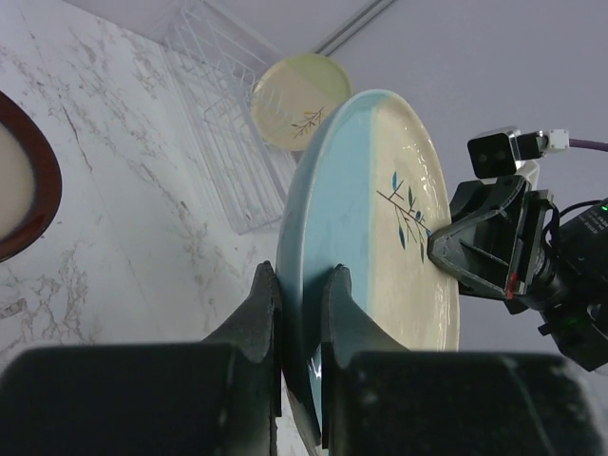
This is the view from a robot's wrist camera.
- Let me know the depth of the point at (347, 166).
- Approximately 17.0 cm
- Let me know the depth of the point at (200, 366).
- Approximately 3.9 cm
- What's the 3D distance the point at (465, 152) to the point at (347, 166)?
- Approximately 68.5 cm
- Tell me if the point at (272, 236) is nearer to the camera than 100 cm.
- Yep
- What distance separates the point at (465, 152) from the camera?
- Approximately 76.8 cm
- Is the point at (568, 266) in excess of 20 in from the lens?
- Nope
